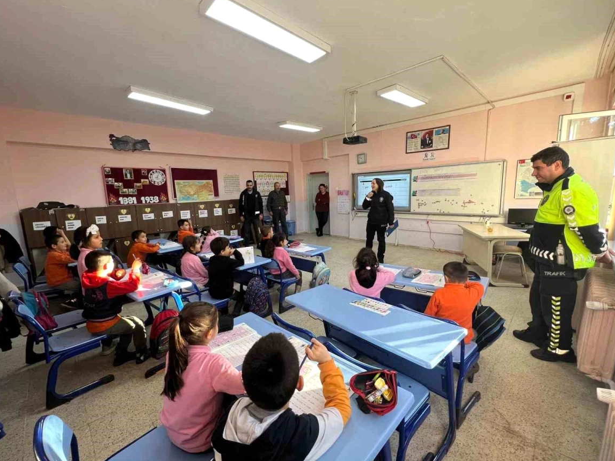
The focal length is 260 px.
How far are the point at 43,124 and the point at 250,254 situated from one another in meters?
4.37

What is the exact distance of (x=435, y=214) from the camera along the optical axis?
18.5 feet

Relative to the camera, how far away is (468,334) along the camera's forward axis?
1652 mm

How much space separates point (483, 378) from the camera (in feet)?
6.35

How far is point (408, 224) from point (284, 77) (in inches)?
169

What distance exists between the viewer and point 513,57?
10.0 feet

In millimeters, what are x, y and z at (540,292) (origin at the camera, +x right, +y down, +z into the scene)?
(1931, 518, 2174)

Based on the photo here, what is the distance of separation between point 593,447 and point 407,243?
16.3ft

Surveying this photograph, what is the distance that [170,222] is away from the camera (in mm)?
5661

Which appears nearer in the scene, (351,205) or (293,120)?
(293,120)

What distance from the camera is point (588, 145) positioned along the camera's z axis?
8.36 feet

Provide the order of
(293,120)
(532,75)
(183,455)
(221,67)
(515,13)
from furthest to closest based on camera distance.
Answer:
(293,120), (532,75), (221,67), (515,13), (183,455)

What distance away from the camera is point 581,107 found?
391 cm

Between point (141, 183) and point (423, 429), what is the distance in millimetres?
6144

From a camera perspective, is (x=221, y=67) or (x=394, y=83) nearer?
(x=221, y=67)

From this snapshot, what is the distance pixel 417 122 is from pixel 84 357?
257 inches

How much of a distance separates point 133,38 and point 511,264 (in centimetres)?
610

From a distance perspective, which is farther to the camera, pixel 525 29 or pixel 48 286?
pixel 48 286

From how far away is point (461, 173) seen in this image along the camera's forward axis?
17.0 ft

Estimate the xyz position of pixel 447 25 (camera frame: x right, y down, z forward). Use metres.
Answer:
(1.27, -1.85, 2.38)

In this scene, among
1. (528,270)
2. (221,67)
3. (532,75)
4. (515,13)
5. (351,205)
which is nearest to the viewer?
(515,13)

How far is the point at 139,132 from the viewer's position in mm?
5222

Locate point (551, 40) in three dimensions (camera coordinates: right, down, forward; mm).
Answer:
(2522, -1961, 2741)
